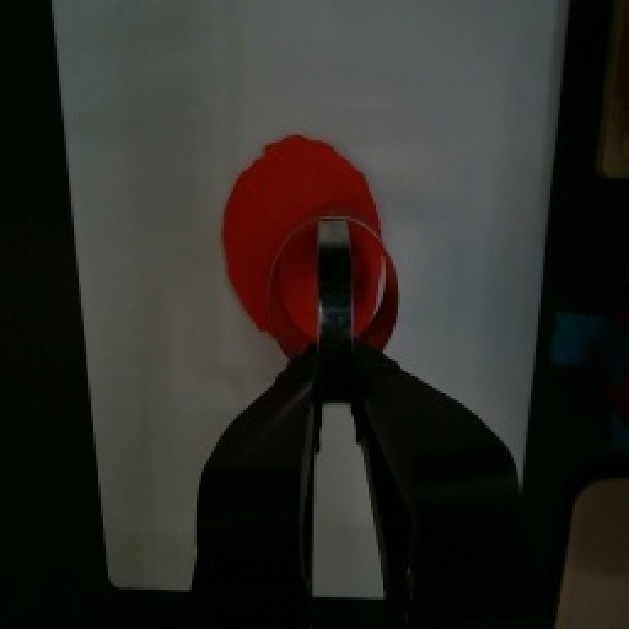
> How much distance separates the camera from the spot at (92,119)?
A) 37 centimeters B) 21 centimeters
B
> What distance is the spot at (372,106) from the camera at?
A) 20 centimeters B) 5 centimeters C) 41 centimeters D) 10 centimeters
A
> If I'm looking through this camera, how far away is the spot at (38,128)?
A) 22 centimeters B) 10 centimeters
A
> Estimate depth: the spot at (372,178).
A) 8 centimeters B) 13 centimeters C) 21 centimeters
C
